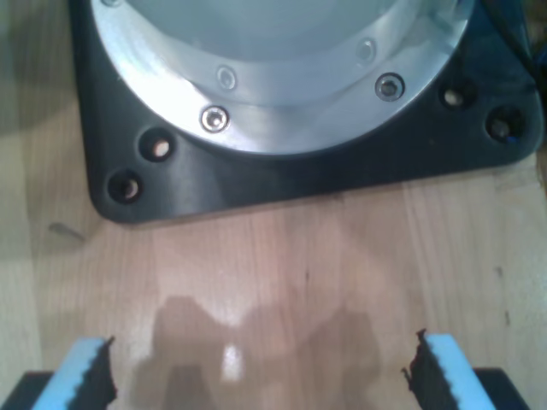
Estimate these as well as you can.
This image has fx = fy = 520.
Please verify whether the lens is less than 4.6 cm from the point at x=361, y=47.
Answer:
No
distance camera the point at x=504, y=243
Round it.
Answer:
About 16 cm.
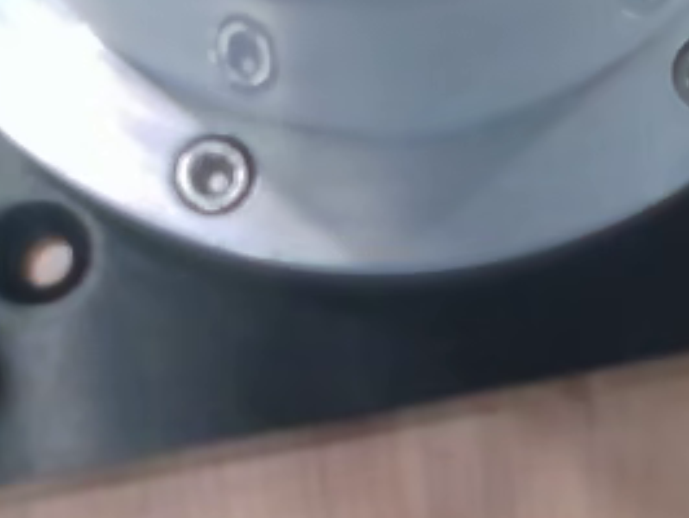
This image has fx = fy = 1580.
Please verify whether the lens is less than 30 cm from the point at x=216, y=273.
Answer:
Yes
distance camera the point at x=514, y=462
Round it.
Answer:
About 18 cm.
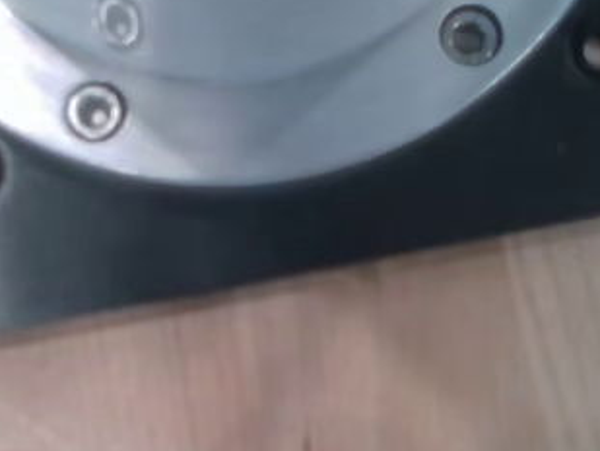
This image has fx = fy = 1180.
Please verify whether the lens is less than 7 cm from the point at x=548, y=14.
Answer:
No
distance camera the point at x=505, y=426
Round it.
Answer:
About 18 cm.
